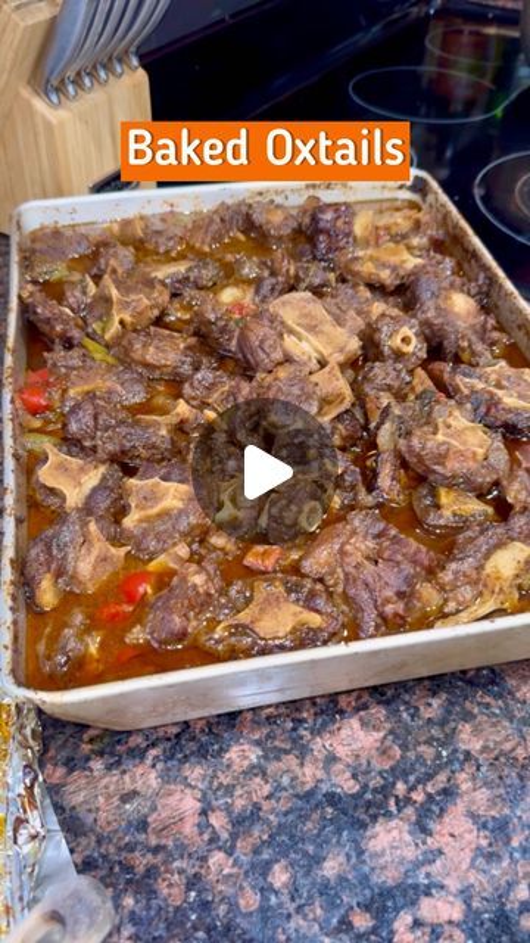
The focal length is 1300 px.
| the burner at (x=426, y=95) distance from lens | 142.5 cm |
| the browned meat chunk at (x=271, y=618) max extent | 8.7 cm |
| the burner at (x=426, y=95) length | 16.7 cm |
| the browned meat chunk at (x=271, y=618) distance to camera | 81.9 cm |
